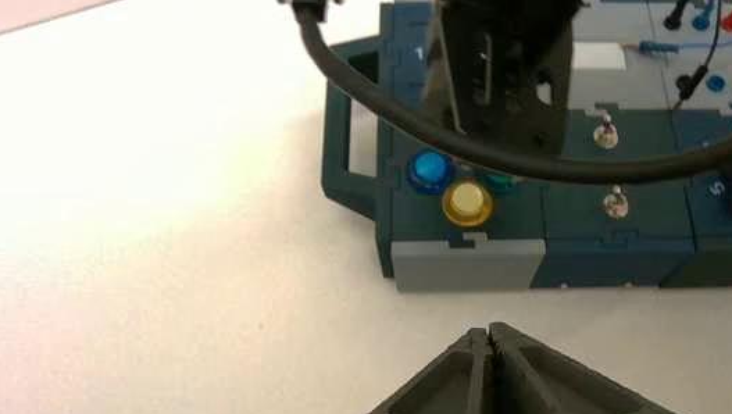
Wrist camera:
distance camera the surface at (x=422, y=27)
Give it in centimeters. Roughly is fine.
46 cm
Distance from camera: which is greater, the surface at (x=527, y=6) or the surface at (x=256, y=377)?
the surface at (x=256, y=377)
Which is more close to camera, the surface at (x=386, y=77) or the surface at (x=506, y=411)?
the surface at (x=506, y=411)
